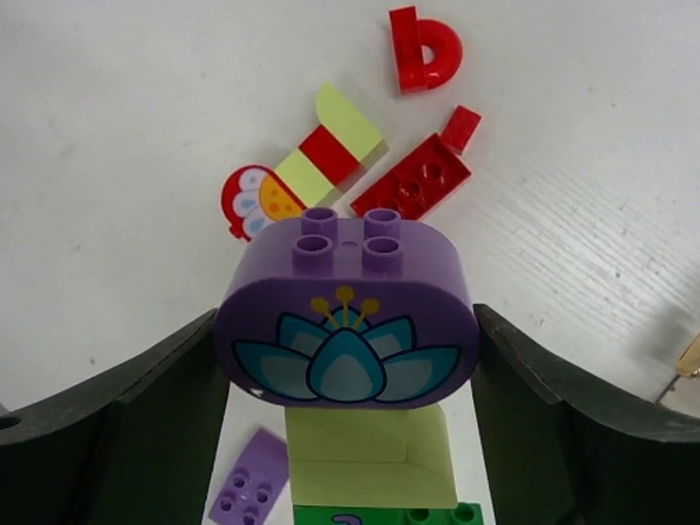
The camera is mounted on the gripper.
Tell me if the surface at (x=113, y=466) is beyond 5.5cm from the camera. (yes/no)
yes
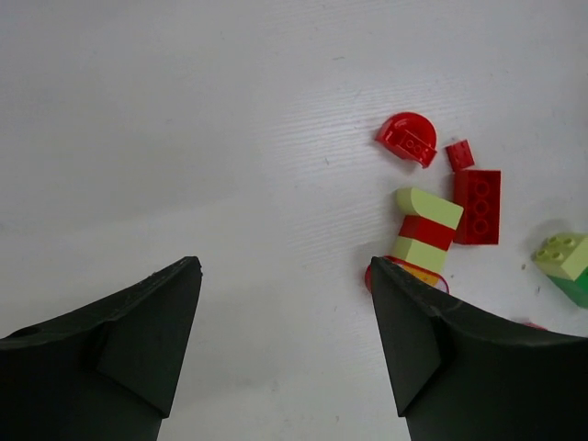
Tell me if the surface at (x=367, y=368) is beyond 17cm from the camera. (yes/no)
yes
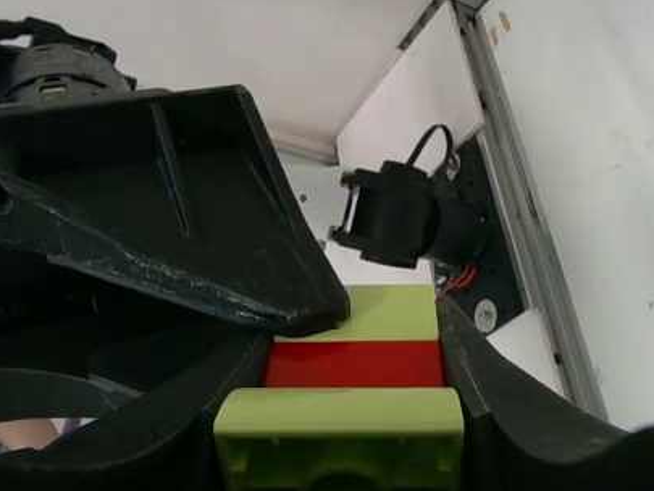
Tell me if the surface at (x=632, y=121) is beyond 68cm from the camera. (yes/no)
no
